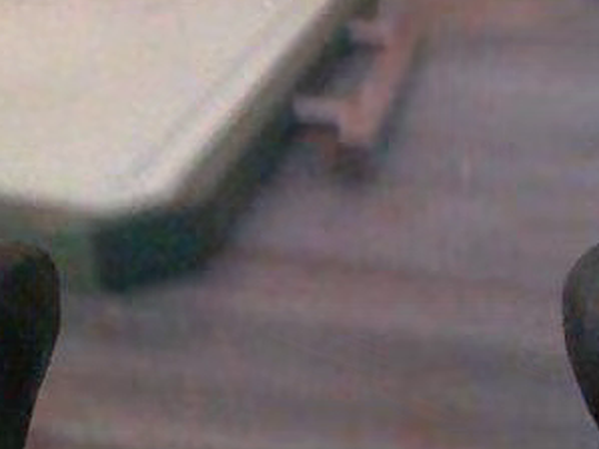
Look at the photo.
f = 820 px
Question: Give the 3D distance separating the spot at pixel (395, 399) and the metal handle at pixel (367, 91).
A) 44 cm
B) 25 cm
C) 14 cm
D) 78 cm
Answer: C

Question: Determine whether the spot at pixel (379, 75) is located at a distance greater than 40 cm from the camera.
A) No
B) Yes
Answer: A

Question: In this picture, how far from the camera is the spot at pixel (377, 87)?
A) 29 cm
B) 48 cm
Answer: A

Question: If I'm looking through this camera, how far away is the metal handle at pixel (367, 91)?
A) 101 cm
B) 54 cm
C) 15 cm
D) 29 cm
Answer: D

